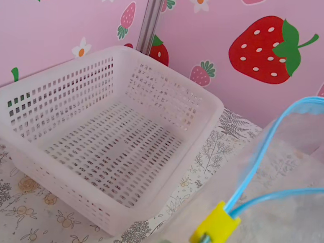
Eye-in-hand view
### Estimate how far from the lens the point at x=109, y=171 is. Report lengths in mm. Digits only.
479

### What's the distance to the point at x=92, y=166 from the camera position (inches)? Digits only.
18.8

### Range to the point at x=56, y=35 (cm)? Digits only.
56.4

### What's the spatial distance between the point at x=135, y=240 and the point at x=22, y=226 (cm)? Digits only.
14.9

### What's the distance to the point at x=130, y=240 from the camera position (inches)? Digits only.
15.9

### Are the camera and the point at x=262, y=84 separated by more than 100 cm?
No.

